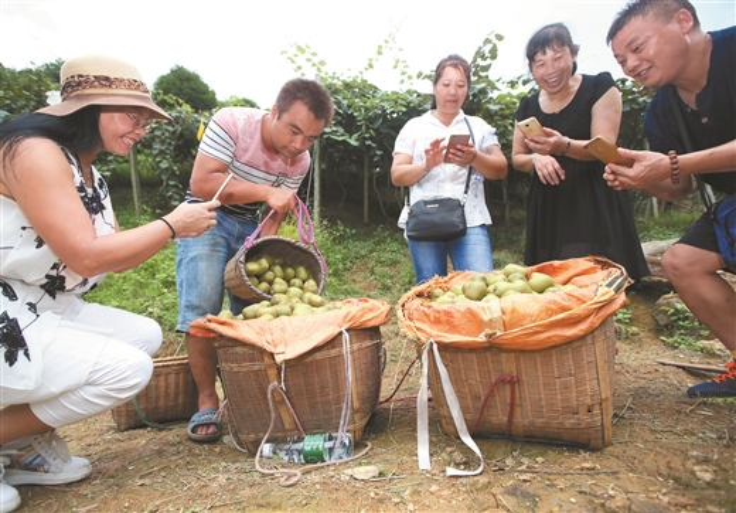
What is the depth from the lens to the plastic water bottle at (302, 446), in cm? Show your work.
Opposite edges: (261, 452), (354, 446)
True size across the line of sight ~ 39.5 cm
Size in the image = sqrt((354 - 261)**2 + (452 - 446)**2) = 93 px
Focal length ~ 510 px
Distance from the camera = focal length * true size / size in the image = 510 * 39.5 / 93 = 216.6 cm
